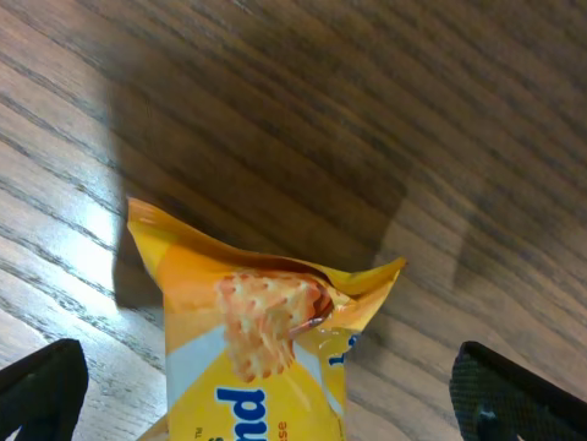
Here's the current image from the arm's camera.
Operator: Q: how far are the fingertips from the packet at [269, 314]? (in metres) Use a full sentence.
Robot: The gap between the jaw tips and the packet at [269, 314] is about 0.022 m.
